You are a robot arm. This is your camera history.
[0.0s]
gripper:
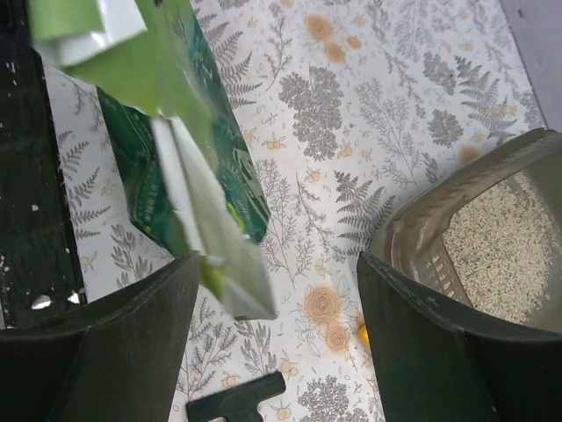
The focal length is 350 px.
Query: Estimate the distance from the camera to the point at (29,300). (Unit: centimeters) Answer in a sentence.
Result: The estimated depth of the point at (29,300) from the camera is 31.9 centimeters.
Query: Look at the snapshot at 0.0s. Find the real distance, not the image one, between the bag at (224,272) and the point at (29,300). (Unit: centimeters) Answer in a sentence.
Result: A straight line from the bag at (224,272) to the point at (29,300) would be 26.2 centimeters long.
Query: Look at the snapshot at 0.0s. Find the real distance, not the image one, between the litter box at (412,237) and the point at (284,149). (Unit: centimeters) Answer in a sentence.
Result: distance from the litter box at (412,237) to the point at (284,149) is roughly 18.0 centimeters
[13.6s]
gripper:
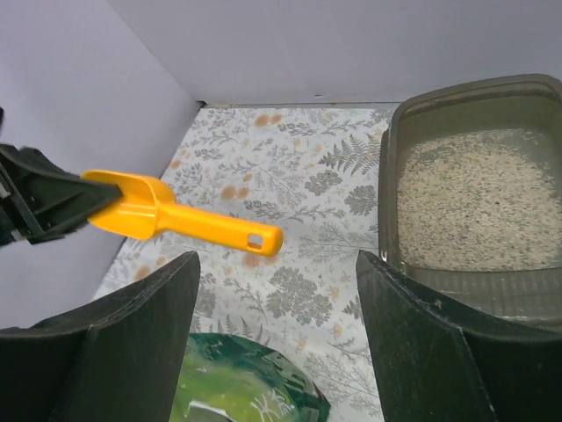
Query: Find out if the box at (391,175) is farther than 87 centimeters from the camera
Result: No.
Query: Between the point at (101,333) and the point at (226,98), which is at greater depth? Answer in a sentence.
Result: From the camera's viewpoint, the farther of the point at (101,333) and the point at (226,98) is the point at (226,98).
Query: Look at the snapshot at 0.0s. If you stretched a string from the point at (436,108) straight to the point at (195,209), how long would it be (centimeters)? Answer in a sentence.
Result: distance from the point at (436,108) to the point at (195,209) is roughly 46.2 centimeters
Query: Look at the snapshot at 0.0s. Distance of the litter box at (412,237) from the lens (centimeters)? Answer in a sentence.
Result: The depth at the litter box at (412,237) is 34.7 centimeters.
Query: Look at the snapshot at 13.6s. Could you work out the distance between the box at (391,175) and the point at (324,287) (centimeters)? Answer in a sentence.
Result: The direct distance between the box at (391,175) and the point at (324,287) works out to 20.9 centimeters.
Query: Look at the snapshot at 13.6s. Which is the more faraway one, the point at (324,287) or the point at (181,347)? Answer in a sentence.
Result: As for the point at (324,287) and the point at (181,347), the farther away is the point at (324,287).
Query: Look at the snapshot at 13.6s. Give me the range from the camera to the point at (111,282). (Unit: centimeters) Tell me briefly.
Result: The depth at the point at (111,282) is 79.9 centimeters.
